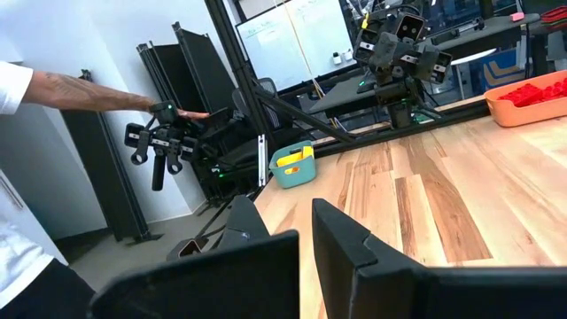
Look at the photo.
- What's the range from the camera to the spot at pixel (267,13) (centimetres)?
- About 324.2 cm.
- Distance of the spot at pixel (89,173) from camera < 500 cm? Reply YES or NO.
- YES
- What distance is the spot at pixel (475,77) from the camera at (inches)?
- Approximately 123.9 in.
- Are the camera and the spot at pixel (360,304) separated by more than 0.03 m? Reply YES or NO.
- YES
